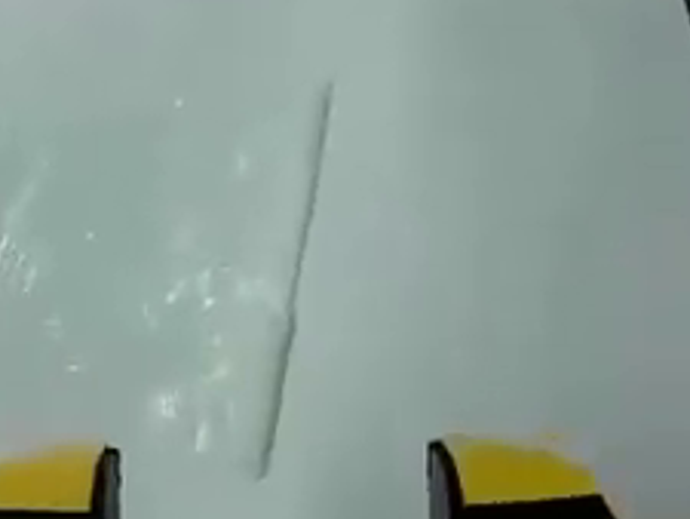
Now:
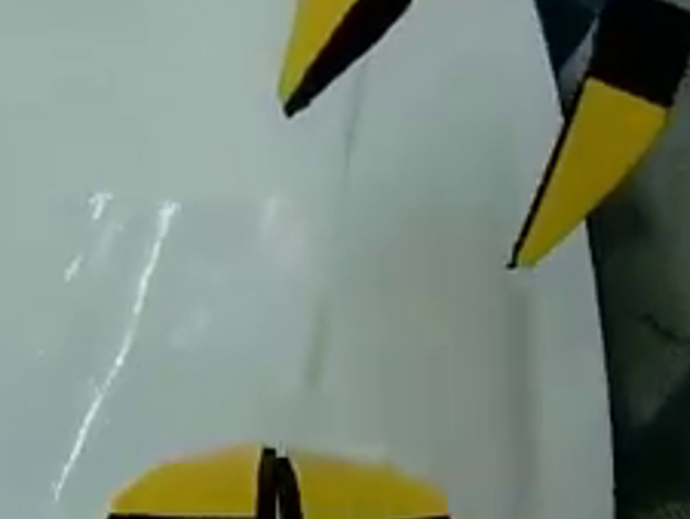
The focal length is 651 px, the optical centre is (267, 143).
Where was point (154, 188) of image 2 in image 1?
[230, 99]
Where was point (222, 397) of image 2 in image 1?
[273, 309]
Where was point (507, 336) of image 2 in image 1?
[630, 270]
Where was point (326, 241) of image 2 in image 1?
[423, 150]
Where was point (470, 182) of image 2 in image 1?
[593, 104]
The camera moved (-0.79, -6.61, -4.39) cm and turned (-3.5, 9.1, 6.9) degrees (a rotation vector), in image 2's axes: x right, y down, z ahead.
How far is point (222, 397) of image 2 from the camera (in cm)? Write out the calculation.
Same point in image 1: (273, 309)
Lens distortion: too large to triangulate
Depth by eye ≈ 27.4 cm
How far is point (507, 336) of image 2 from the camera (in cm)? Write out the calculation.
Same point in image 1: (630, 270)
Lens distortion: too large to triangulate
Depth by eye ≈ 26.0 cm
